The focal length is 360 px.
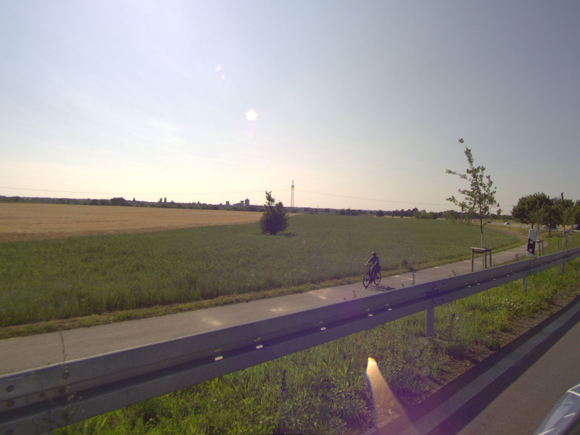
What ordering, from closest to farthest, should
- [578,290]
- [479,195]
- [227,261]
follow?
[578,290] < [479,195] < [227,261]

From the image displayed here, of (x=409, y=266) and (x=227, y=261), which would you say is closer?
(x=227, y=261)

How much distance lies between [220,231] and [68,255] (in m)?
32.6

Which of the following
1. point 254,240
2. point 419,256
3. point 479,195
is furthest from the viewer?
point 254,240

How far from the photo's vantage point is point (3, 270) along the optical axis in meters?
15.3

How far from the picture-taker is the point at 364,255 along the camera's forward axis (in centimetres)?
2961

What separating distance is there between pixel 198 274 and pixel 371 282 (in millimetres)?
8693

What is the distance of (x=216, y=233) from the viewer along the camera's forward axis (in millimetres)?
49812

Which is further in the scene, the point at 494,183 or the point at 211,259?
the point at 211,259

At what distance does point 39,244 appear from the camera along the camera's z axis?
83.6ft

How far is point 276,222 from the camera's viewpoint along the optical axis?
182 ft

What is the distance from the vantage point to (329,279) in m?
19.4

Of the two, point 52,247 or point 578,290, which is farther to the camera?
point 52,247

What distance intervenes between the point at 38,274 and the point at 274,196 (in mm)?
42371

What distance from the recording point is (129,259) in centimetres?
2081

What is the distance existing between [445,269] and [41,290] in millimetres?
23925

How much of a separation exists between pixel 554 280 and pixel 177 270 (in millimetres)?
14661

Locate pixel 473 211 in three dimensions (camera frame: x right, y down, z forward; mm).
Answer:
(7555, -239, 14763)

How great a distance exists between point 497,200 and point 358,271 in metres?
9.19

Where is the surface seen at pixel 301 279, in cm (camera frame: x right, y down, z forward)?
(56, 301, 1815)

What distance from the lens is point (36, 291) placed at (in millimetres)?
12475

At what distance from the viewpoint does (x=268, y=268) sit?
20.6 m

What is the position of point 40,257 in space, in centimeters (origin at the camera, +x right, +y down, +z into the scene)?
(-1437, 223, 2076)
